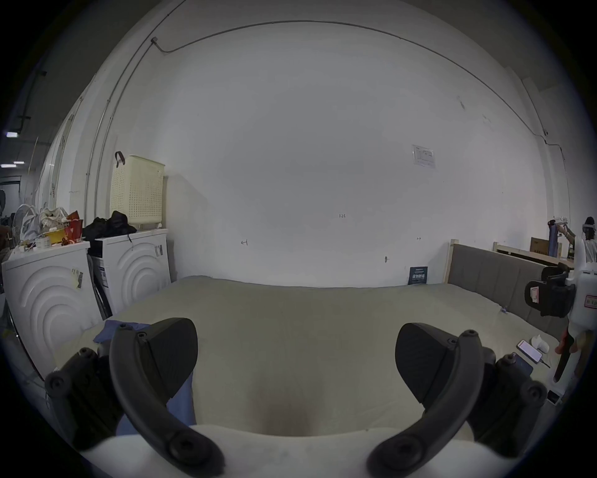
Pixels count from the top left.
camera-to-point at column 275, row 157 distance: 107.6 centimetres
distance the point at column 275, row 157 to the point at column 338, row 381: 119.3 centimetres
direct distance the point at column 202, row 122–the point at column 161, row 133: 46.4 centimetres
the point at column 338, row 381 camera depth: 37.6 centimetres
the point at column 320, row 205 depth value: 110.7 centimetres
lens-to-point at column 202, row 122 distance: 104.4 centimetres
